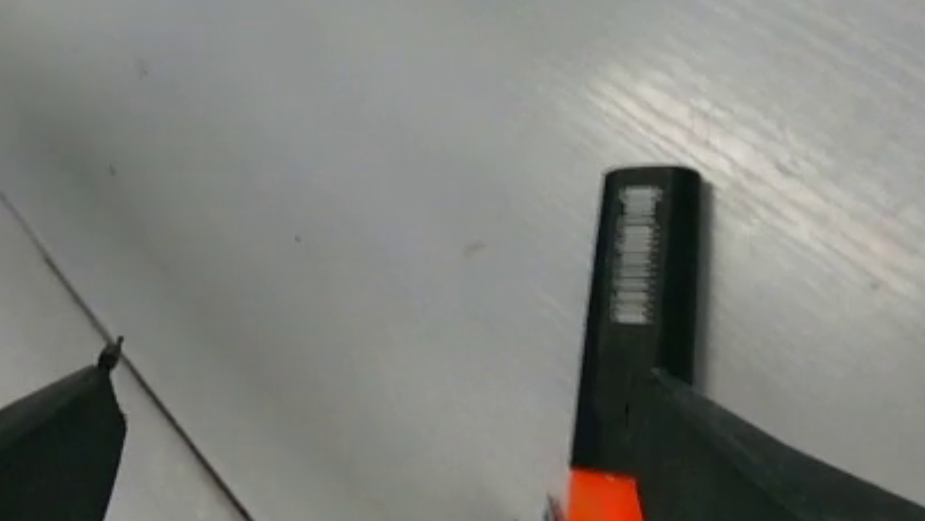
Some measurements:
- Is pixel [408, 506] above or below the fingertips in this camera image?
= below
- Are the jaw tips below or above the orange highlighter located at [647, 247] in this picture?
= below
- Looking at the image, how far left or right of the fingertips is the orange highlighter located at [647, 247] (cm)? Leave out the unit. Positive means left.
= -6.1
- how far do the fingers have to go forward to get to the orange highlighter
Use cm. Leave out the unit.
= 5.7
